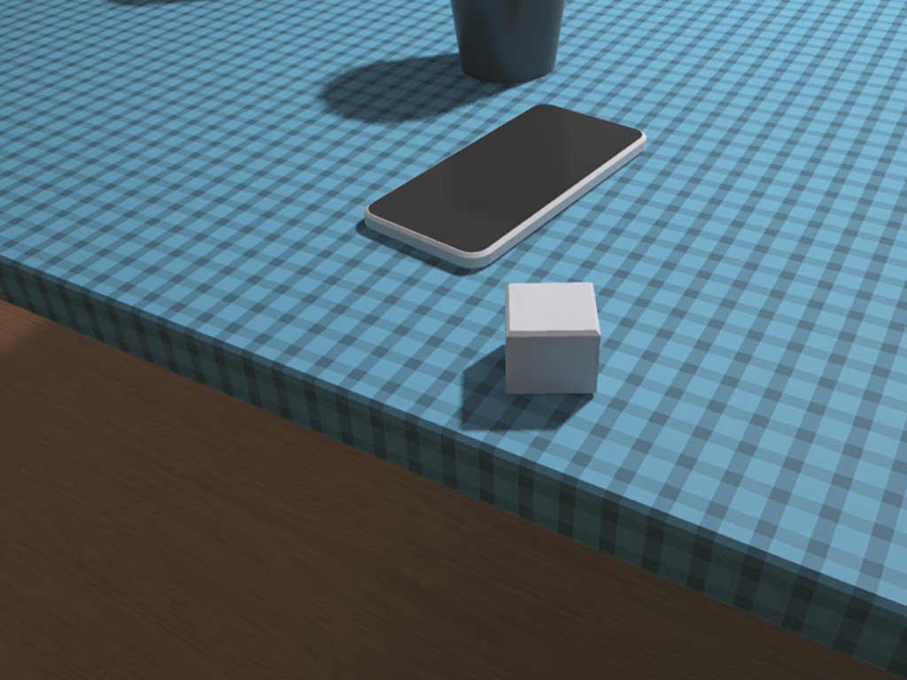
Prompt: Estimate the camera's range to the phone @ <504, 184>.
Response: ~43.2 cm.

Prompt: How far away does the block @ <551, 338> sit from the point where this was shot?
Response: ~31.0 cm.

Prompt: Tell me which of the point at <579, 346> and the point at <560, 144> is more distant from the lens.
Response: The point at <560, 144>.

